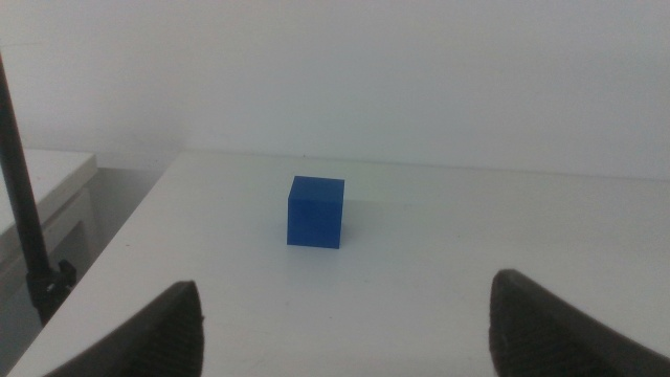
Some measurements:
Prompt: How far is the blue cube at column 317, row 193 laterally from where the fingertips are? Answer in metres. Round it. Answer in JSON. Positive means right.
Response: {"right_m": -0.02}

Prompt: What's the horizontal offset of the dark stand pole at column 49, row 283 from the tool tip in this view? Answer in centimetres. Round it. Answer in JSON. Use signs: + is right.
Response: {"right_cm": -28}

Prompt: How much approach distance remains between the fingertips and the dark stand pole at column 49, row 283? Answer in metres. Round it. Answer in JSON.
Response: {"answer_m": 0.29}

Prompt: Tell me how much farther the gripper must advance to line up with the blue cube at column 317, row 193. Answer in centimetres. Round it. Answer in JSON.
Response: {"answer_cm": 32}

